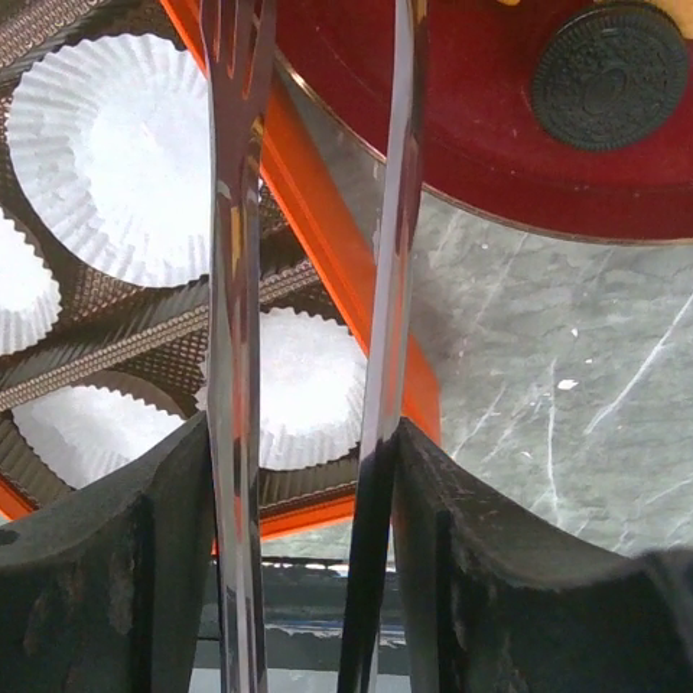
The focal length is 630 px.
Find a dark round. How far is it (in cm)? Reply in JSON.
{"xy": [609, 80], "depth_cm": 19.2}
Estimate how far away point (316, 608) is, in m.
0.41
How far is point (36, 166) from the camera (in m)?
0.23
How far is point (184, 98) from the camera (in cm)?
22.1
